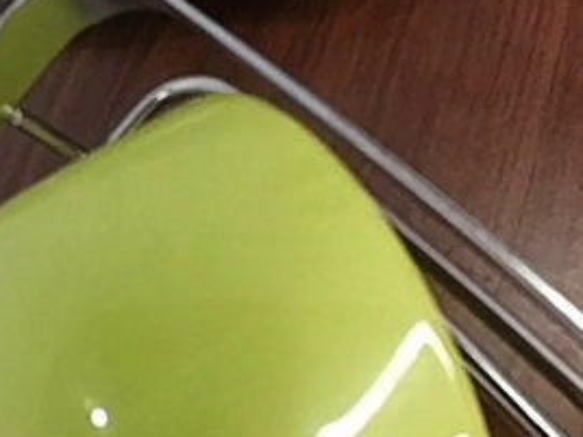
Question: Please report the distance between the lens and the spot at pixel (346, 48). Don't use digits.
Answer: Twenty-two centimetres.

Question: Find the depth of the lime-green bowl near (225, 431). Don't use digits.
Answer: Six centimetres.

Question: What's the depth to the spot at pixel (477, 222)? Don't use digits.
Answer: Nineteen centimetres.

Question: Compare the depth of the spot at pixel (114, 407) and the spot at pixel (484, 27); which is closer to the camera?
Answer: The spot at pixel (114, 407).

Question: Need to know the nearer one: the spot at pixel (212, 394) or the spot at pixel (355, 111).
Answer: The spot at pixel (212, 394).

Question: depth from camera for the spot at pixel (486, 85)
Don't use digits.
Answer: Twenty centimetres.

